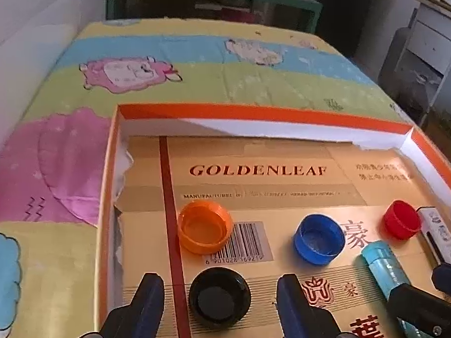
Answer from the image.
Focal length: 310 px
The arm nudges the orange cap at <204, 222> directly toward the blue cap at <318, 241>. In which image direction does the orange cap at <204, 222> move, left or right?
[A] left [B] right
[B]
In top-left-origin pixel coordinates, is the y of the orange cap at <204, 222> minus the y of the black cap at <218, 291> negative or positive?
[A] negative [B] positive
[A]
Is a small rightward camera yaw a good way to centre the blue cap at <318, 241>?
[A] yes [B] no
[A]
